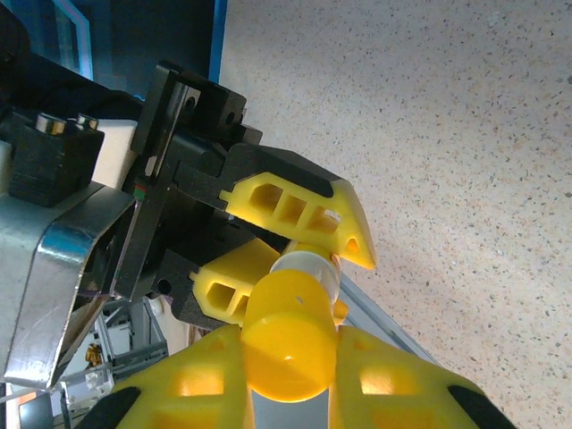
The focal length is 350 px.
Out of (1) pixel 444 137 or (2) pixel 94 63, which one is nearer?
(1) pixel 444 137

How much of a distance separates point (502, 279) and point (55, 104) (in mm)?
315

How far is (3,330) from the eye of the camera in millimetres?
72

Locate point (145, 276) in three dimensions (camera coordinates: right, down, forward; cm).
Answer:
(-5.6, 2.3, 13.9)

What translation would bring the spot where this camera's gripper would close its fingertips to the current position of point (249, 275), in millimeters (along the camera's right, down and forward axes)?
(-16, -12, 47)

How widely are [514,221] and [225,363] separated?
0.266 meters

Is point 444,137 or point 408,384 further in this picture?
point 444,137

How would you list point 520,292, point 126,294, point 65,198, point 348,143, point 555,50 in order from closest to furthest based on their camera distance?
point 65,198 → point 126,294 → point 555,50 → point 520,292 → point 348,143

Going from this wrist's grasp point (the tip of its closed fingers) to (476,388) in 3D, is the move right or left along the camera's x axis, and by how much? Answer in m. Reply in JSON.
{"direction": "right", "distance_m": 0.032}

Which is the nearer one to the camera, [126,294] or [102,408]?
[102,408]

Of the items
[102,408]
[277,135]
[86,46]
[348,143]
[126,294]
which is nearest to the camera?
[102,408]

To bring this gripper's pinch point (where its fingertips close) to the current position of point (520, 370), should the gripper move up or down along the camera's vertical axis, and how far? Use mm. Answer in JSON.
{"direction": "down", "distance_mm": 85}

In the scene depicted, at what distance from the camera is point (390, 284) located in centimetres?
36.9

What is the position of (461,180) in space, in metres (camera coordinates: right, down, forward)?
(0.146, -0.031, 0.291)

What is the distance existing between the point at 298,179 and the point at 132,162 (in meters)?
0.064

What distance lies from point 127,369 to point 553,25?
3891 millimetres

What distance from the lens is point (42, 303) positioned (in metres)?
0.072

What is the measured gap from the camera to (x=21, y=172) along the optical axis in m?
0.071

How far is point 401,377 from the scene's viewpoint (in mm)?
69

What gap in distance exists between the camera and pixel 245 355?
7.5 centimetres

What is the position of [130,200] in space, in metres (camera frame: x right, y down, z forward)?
(-0.045, -0.005, 0.099)

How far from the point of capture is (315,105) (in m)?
0.428

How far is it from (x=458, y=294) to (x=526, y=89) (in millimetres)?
171

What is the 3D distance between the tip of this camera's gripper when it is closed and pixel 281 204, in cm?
5.2

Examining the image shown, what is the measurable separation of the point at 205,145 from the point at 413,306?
29.5 centimetres

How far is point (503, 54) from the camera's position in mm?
253

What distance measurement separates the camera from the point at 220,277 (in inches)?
5.23
